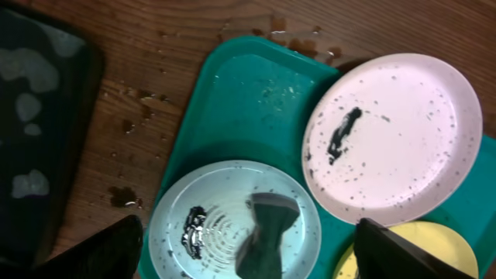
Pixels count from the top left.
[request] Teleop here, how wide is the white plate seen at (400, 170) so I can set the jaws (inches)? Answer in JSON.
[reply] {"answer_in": 7.3}
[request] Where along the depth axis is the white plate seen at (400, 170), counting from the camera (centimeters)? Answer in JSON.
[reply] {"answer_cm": 28.4}
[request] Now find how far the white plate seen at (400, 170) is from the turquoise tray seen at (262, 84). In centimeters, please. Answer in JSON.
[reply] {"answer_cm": 18.4}
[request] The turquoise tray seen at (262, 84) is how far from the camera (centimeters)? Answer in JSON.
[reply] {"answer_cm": 26.2}
